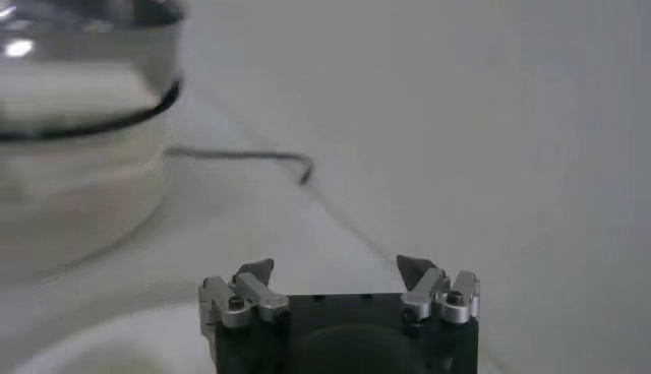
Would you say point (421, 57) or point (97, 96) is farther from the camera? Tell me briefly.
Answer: Out of point (421, 57) and point (97, 96), the one further from the camera is point (421, 57).
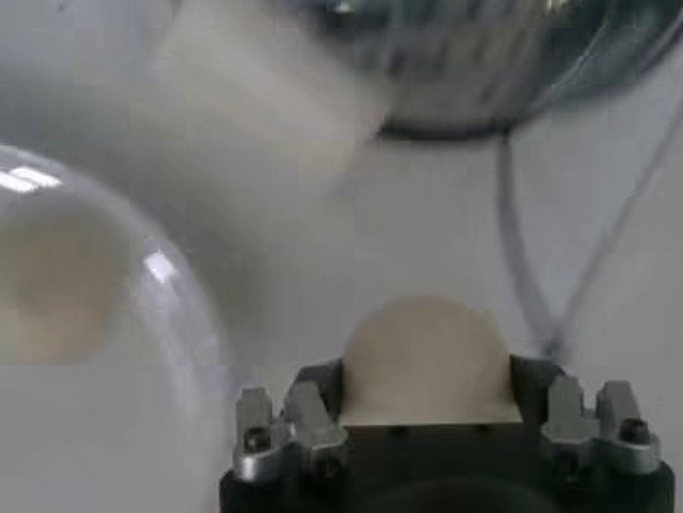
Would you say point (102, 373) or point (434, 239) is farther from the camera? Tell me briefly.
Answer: Out of point (102, 373) and point (434, 239), the one further from the camera is point (434, 239).
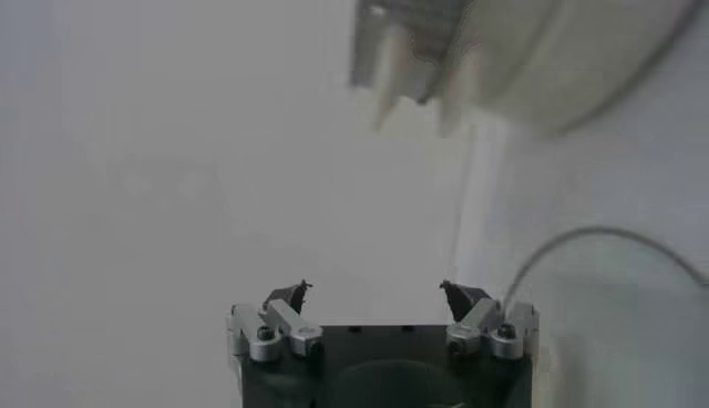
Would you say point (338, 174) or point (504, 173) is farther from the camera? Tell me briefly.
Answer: Out of point (338, 174) and point (504, 173), the one further from the camera is point (338, 174).
